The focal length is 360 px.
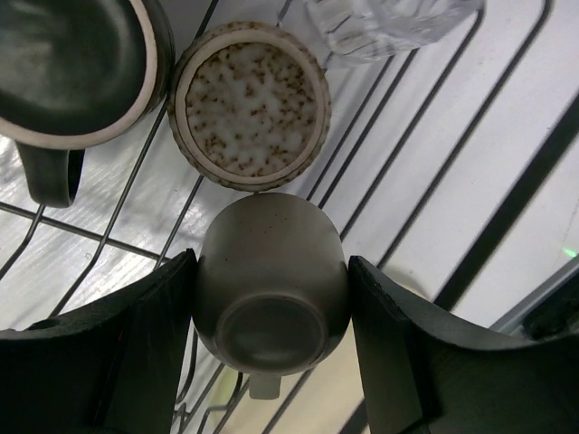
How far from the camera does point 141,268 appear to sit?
0.707 ft

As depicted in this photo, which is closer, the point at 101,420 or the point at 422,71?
the point at 101,420

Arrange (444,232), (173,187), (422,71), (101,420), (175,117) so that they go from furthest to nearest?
(444,232) > (422,71) > (173,187) > (175,117) > (101,420)

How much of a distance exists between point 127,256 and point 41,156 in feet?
0.36

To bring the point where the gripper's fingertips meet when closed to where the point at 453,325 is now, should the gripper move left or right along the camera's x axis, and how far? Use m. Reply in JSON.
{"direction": "right", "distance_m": 0.042}

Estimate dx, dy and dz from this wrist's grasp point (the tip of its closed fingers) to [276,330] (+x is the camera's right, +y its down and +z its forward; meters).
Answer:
(0.002, 0.019, -0.034)

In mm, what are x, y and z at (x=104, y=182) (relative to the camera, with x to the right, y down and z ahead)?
(-99, -20, 189)

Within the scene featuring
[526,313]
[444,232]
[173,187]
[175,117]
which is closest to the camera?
[175,117]

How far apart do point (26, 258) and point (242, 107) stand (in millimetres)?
151

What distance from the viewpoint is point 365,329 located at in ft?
0.38

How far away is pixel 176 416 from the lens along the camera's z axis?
276 mm

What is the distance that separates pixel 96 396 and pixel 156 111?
0.15 m

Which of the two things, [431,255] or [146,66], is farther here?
[431,255]

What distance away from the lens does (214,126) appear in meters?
0.14

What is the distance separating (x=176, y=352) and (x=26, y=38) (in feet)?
0.32

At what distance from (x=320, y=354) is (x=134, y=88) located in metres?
0.10

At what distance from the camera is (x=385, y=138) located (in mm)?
235

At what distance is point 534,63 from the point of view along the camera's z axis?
248 mm

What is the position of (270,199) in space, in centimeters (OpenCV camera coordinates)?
(-0.7, -0.8, 14.5)

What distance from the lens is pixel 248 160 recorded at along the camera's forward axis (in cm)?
14.5

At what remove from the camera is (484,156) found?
0.27 meters

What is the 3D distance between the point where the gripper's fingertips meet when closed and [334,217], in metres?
0.11

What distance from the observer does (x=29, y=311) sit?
0.20m

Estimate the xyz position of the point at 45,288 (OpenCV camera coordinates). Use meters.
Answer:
(-0.140, 0.040, 0.202)

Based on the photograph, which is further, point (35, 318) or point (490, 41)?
point (490, 41)

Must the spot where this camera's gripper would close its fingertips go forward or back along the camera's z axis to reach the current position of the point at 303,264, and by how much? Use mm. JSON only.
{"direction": "back", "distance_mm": 32}

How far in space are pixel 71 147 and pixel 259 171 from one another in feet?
0.23
